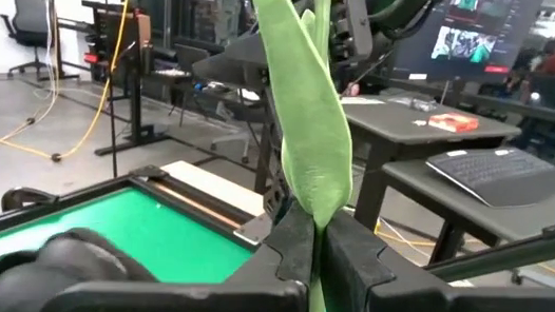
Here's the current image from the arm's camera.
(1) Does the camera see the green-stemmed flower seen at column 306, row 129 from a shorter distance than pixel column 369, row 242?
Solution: no
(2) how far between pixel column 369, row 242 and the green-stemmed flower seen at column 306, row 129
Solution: About 3.9 centimeters.
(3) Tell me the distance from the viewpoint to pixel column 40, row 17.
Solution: Estimated at 440.5 centimeters.
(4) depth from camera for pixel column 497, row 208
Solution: Around 68.5 centimeters.
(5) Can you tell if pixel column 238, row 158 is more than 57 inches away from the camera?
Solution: yes
